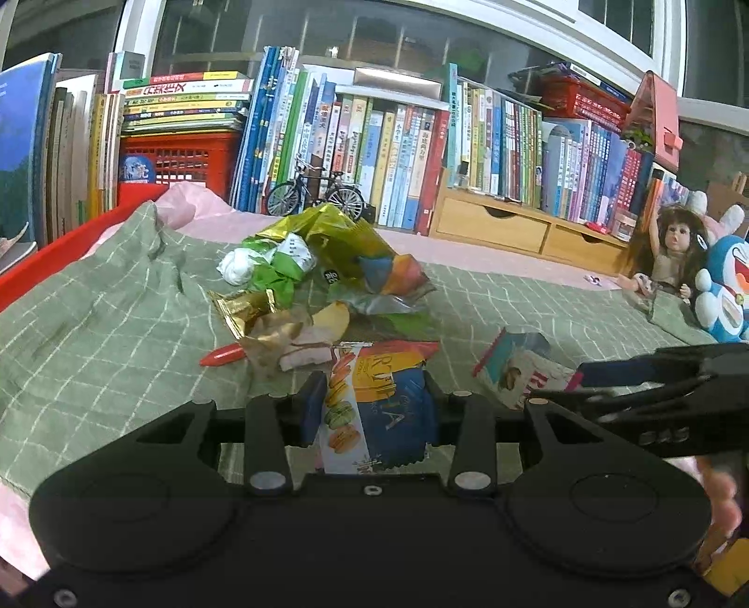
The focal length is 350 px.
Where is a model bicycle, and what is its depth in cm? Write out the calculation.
Pixel: (284, 199)
Opposite edges: (275, 186), (359, 191)
Apparent size = sqrt((359 - 275)^2 + (191 - 186)^2) = 84 px
Actual size: about 14.5 cm
Distance from the camera = focal length * actual size / apparent size = 350 * 14.5 / 84 = 60.4 cm
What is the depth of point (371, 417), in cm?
11.2
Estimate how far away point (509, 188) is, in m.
0.66
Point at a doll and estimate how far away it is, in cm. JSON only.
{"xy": [667, 275], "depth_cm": 53.3}
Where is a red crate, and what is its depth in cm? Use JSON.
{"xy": [573, 97], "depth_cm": 56.9}
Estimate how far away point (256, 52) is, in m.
0.68
